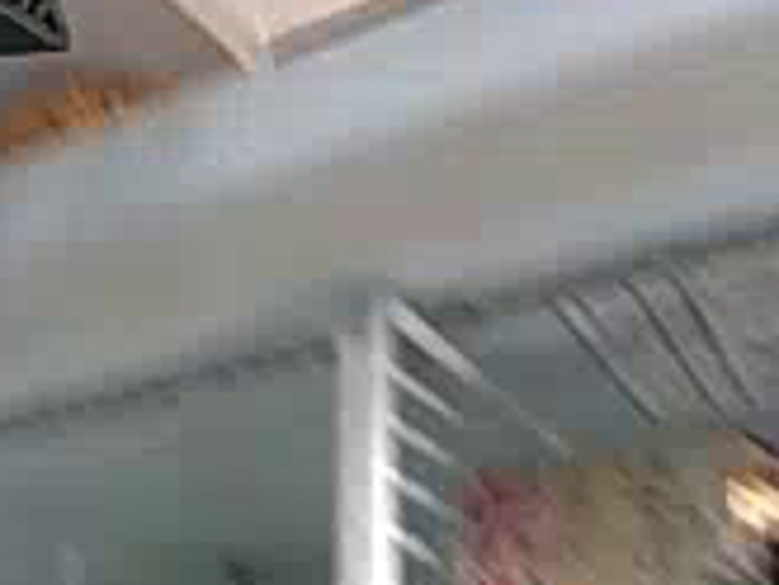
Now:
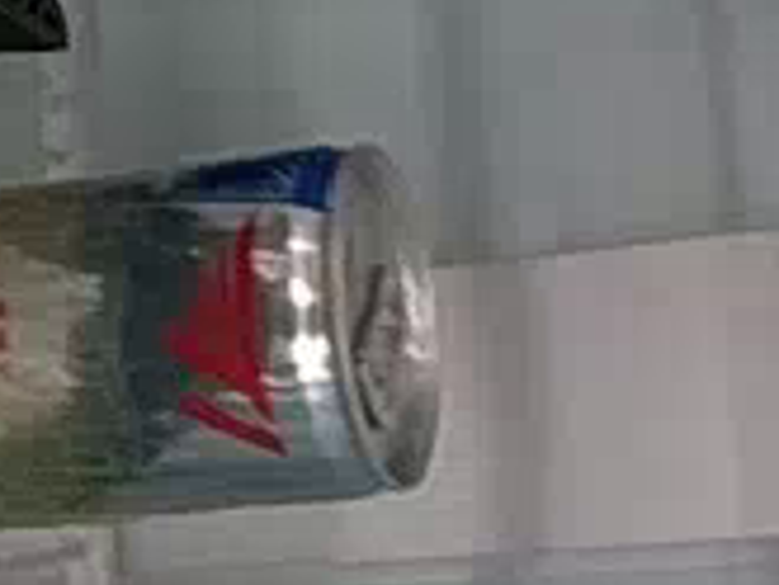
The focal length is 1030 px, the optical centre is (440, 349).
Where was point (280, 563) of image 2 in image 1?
out of view
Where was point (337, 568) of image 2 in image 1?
out of view
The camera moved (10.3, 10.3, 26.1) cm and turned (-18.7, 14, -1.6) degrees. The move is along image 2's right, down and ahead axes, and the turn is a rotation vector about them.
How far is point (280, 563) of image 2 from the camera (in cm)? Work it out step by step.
In image 1: out of view, so can't triangulate
Depth: about 31.1 cm
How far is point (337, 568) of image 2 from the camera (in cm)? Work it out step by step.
In image 1: out of view, so can't triangulate
Depth: about 31.9 cm
